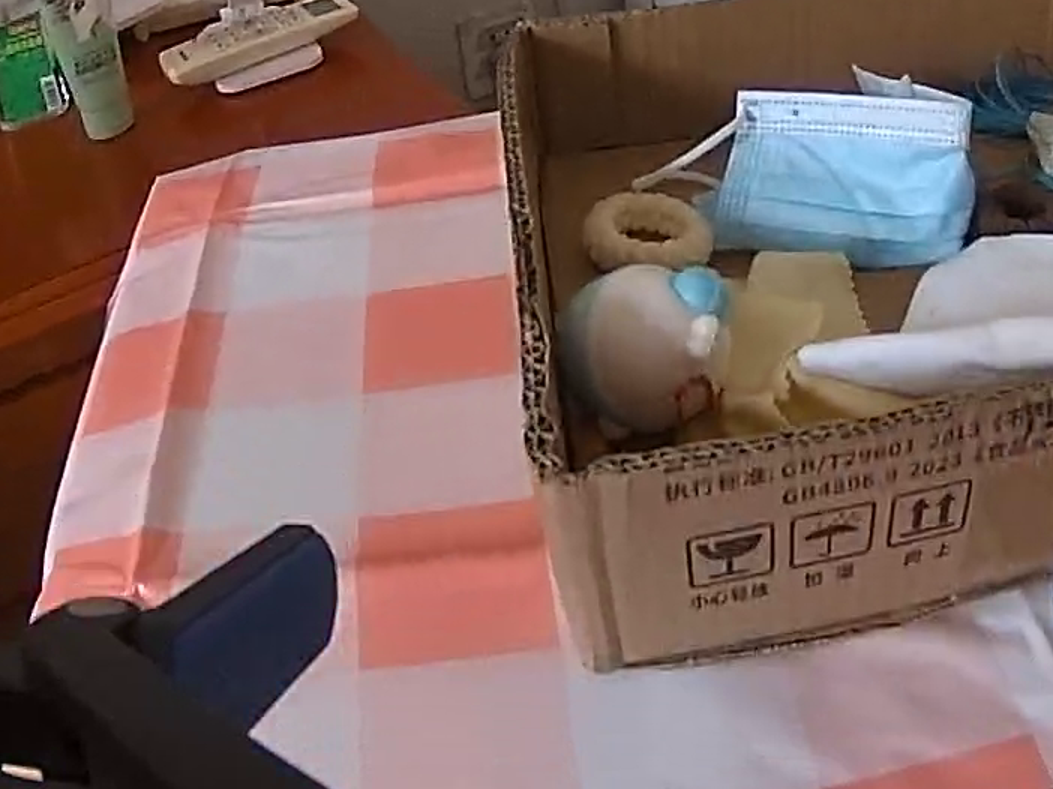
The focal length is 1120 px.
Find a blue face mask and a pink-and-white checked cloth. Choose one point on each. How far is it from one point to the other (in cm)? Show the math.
Blue face mask: at (870, 182), depth ≈ 37.6 cm
Pink-and-white checked cloth: at (312, 324), depth ≈ 39.6 cm
Gap in the image plane ≈ 20.6 cm
Depth gap = 39.6 - 37.6 = 2.0 cm
Total distance = √(gap in the image plane² + depth gap²) = √(20.6² + 2.0²) = 20.7 cm
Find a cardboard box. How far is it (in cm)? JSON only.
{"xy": [753, 540], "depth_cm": 25.0}
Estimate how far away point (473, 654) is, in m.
0.283
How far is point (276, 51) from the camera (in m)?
0.690
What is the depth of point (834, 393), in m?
0.293
